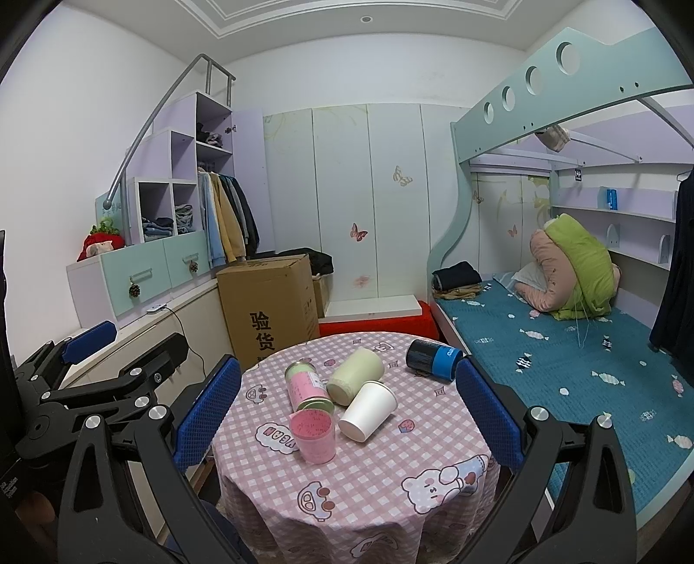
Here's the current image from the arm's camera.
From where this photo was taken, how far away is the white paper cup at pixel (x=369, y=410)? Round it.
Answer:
about 38 centimeters
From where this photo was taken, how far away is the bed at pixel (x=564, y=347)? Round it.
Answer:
about 90 centimeters
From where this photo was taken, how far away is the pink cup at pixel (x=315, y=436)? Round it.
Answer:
about 32 centimeters
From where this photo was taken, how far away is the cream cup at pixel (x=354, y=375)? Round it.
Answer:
about 46 centimeters
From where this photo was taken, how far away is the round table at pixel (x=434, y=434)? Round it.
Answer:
about 36 centimeters
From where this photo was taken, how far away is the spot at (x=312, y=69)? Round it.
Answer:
about 156 centimeters
